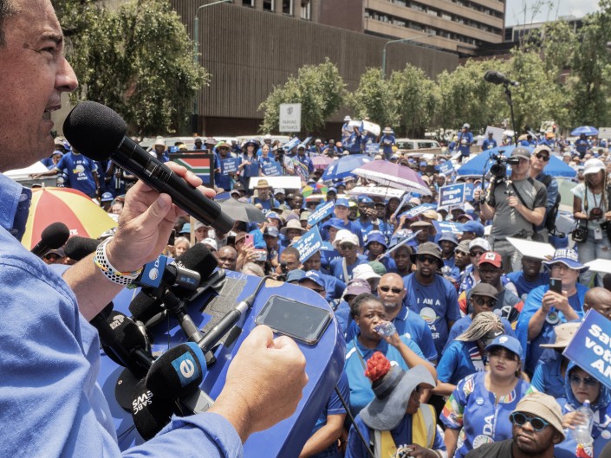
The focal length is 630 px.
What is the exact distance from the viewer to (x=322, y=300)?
2.06 metres

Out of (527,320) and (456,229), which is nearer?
(527,320)

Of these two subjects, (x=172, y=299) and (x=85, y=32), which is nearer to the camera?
(x=172, y=299)

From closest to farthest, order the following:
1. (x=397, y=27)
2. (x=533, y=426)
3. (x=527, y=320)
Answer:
(x=533, y=426) → (x=527, y=320) → (x=397, y=27)

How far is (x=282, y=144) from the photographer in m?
27.3

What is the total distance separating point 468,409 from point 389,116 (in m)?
39.9

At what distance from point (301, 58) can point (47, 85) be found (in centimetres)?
4777

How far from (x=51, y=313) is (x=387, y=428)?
344 centimetres

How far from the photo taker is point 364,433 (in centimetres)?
414

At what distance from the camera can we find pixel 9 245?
910mm

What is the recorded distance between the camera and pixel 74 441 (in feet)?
2.96

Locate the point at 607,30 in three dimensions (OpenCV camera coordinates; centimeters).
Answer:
(1630, -1073, 3455)

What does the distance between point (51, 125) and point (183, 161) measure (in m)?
7.48

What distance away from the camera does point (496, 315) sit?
5418 millimetres

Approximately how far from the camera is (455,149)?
2902cm

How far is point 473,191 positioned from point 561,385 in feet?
25.2

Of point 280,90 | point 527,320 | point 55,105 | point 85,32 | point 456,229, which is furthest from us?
point 280,90

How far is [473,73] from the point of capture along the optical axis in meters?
49.4

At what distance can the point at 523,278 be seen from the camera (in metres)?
7.06

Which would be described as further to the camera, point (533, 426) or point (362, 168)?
point (362, 168)

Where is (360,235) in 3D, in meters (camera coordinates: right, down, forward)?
(0.86, 0.10, 10.08)

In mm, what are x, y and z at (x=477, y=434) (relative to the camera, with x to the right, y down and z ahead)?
(1171, 1402, 4349)

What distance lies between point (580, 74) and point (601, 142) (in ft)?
13.9
